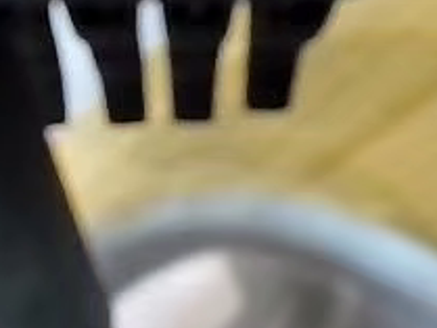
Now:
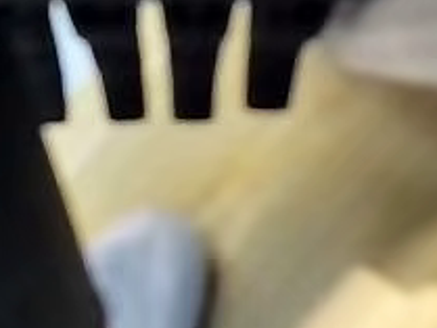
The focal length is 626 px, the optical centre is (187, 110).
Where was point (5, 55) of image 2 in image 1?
on the gripper
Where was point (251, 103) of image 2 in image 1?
on the gripper
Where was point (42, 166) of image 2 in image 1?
on the gripper
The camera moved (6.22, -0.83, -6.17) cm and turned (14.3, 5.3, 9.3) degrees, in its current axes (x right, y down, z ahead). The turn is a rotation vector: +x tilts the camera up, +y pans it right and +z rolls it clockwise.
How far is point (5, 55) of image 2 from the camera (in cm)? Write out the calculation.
Match in image 1: it moves with the camera, so can't triangulate
Estimated depth ≈ 6.8 cm
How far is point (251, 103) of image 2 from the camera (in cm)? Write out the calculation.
Match in image 1: it moves with the camera, so can't triangulate
Estimated depth ≈ 10.5 cm
